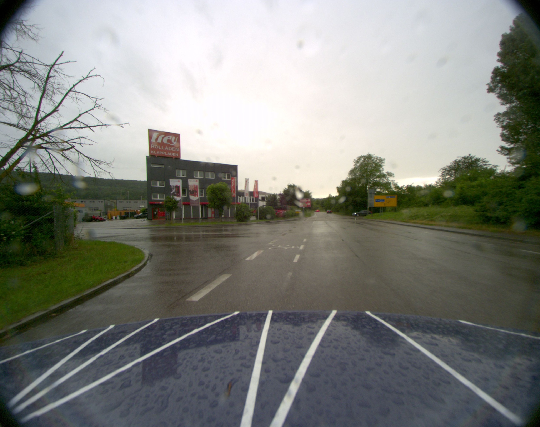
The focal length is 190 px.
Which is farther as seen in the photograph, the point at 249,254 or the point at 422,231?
the point at 422,231

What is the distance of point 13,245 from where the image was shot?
235 inches

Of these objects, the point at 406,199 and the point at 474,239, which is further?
the point at 406,199

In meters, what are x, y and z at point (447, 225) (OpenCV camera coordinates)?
(13.49, 0.79, 14.50)

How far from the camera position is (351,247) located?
820 centimetres

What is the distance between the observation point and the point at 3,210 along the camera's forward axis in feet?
23.6

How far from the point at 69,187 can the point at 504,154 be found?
39.8m

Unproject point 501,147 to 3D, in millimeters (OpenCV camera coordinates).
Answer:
(26023, -7622, 21416)

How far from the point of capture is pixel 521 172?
37.5 ft

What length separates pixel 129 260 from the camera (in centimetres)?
727

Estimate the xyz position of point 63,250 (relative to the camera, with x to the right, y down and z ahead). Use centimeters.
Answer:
(-862, 144, 788)

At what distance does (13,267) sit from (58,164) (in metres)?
6.37

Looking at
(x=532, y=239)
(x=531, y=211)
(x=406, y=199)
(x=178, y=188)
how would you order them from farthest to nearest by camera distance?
(x=406, y=199), (x=178, y=188), (x=531, y=211), (x=532, y=239)

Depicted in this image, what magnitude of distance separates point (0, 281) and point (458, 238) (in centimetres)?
1739

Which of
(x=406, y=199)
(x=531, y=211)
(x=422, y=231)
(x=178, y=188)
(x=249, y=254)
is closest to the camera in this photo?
(x=249, y=254)

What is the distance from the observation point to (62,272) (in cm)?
594

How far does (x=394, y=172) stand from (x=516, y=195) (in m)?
41.5

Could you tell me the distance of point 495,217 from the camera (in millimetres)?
11250

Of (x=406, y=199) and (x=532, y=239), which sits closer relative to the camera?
(x=532, y=239)

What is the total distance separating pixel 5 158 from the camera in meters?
6.81

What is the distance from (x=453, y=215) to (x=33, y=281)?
77.4 feet

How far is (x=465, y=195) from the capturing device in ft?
68.7

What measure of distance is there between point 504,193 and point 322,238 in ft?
35.8
